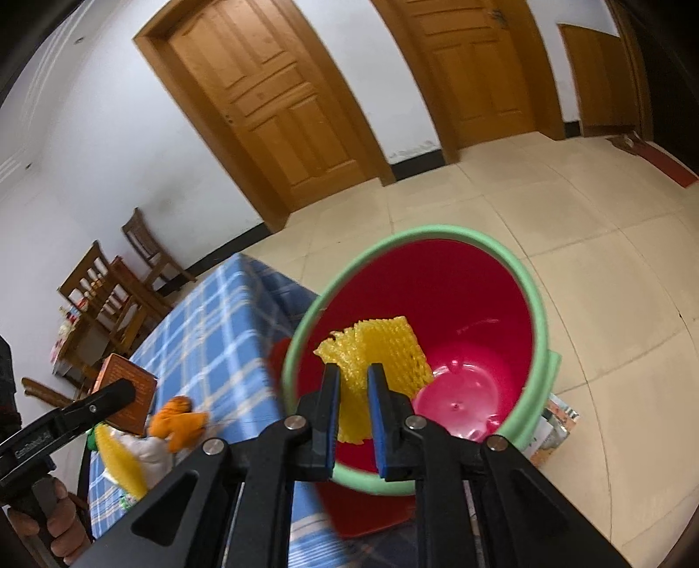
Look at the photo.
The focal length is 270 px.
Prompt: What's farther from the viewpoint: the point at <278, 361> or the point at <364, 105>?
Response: The point at <364, 105>.

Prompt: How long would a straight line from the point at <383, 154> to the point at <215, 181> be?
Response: 1.19m.

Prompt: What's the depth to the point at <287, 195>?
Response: 1.93m.

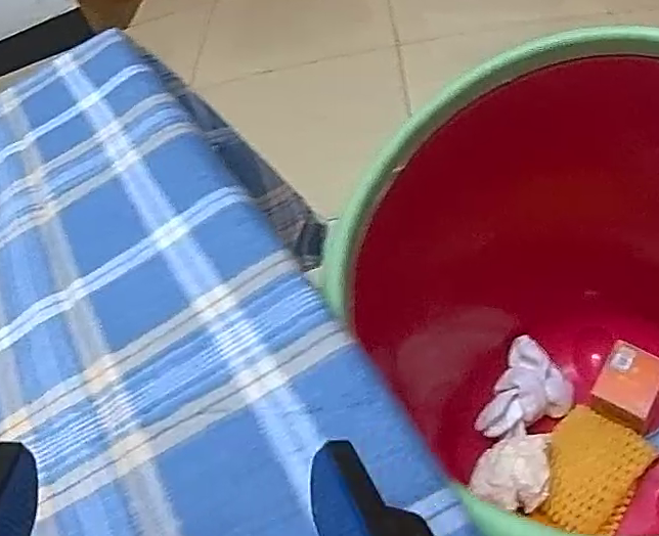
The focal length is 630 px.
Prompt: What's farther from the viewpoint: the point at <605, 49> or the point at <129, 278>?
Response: The point at <605, 49>.

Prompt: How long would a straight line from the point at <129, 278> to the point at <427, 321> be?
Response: 0.18m.

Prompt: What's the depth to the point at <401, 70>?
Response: 1.26m.

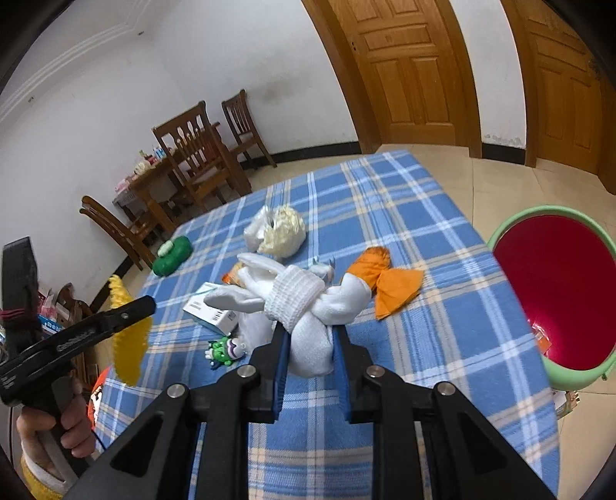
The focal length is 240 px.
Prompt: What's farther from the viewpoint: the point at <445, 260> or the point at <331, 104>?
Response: The point at <331, 104>.

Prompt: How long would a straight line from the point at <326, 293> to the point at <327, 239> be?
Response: 0.18m.

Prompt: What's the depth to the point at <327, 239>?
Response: 0.28m.

